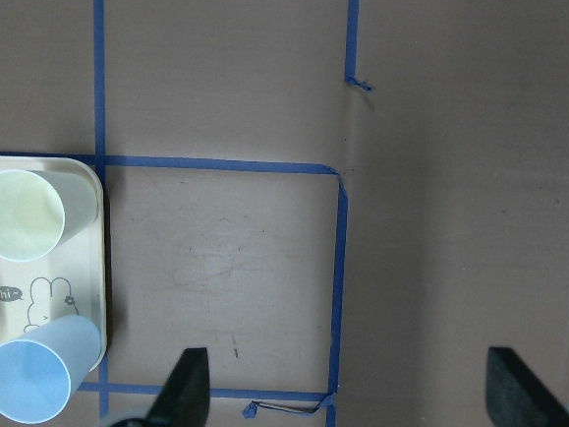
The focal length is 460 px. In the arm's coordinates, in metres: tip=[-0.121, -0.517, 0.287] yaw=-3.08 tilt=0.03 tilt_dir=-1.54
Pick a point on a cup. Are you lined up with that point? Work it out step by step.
Cup: pixel (46, 362)
Going straight down, the gripper lands at: (331, 226)
Offset right in the picture ≈ -0.288 m
Offset up in the picture ≈ -0.130 m
Picture right, in the arm's axes = (cos(yaw), sin(yaw)) = (cos(-3.08), sin(-3.08)) = (-0.998, -0.062)
Picture up, in the arm's axes = (-sin(yaw), cos(yaw)) = (0.062, -0.998)
Move = offset right * picture right + offset up * picture up = -0.288 * (-0.998, -0.062) + (-0.130) * (0.062, -0.998) = (0.279, 0.148) m
Goal = tip + move = (-0.121, -0.517) + (0.279, 0.148) = (0.158, -0.369) m
Length of the move = sqrt(0.279^2 + 0.148^2) = 0.316 m
Lined up (within 0.02 m)? 0.316 >= 0.02, so no
